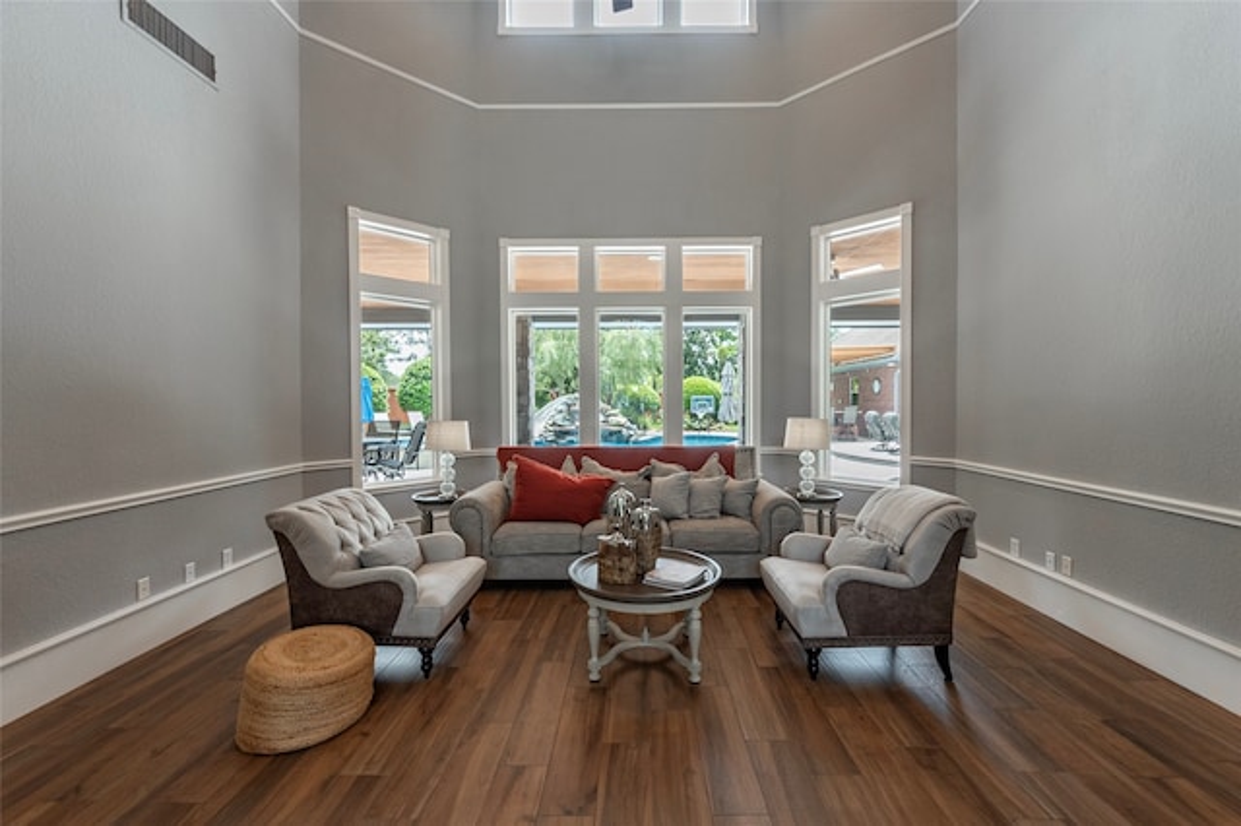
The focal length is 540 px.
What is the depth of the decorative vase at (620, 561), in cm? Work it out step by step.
Opposite edges: (617, 531), (617, 586)
True size ≈ 28.7 cm
Size in pixels = 586 - 531 = 55 px
Depth = focal length × true size / size in pixels = 540 × 28.7 / 55 = 281.8 cm
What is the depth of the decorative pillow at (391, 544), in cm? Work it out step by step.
Opposite edges: (358, 556), (422, 556)
True size ≈ 36.3 cm
Size in pixels = 422 - 358 = 64 px
Depth = focal length × true size / size in pixels = 540 × 36.3 / 64 = 306.3 cm
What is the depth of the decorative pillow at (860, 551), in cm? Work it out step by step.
Opposite edges: (825, 551), (888, 552)
True size ≈ 35.1 cm
Size in pixels = √((888 - 825)² + (552 - 551)²) = 63 px
Depth = focal length × true size / size in pixels = 540 × 35.1 / 63 = 300.9 cm
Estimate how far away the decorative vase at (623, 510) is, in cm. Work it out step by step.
Opposite edges: (623, 486), (612, 533)
True size ≈ 26.6 cm
Size in pixels = √((623 - 612)² + (533 - 486)²) = 48 px
Depth = focal length × true size / size in pixels = 540 × 26.6 / 48 = 299.2 cm
